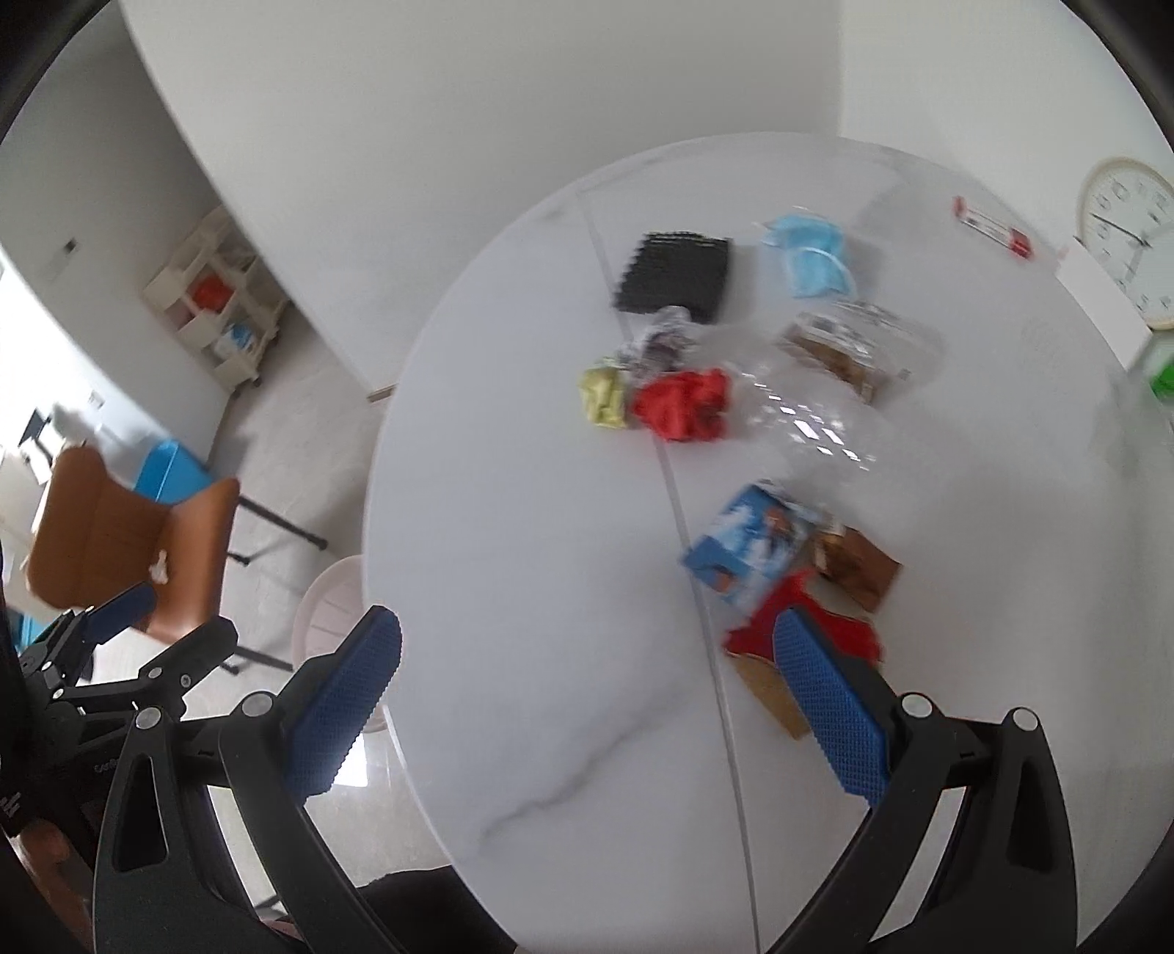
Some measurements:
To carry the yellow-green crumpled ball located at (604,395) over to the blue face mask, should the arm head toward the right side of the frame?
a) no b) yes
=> b)
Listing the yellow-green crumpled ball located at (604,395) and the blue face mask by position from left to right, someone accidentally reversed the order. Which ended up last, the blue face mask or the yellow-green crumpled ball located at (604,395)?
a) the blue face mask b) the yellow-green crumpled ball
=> b)
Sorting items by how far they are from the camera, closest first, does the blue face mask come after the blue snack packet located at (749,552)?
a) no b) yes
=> b)
